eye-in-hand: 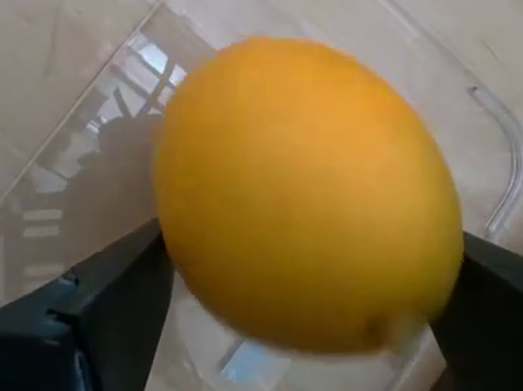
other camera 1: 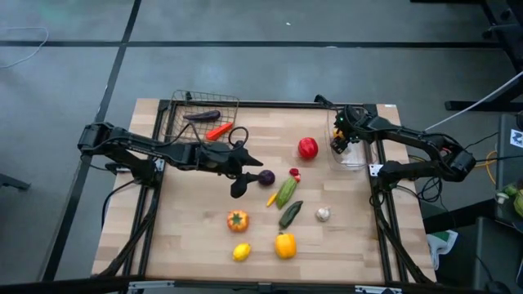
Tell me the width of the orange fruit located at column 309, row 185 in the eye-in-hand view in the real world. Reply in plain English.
Something like 5.5cm.
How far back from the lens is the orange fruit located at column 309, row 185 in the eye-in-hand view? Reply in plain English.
It's about 6.9cm away.
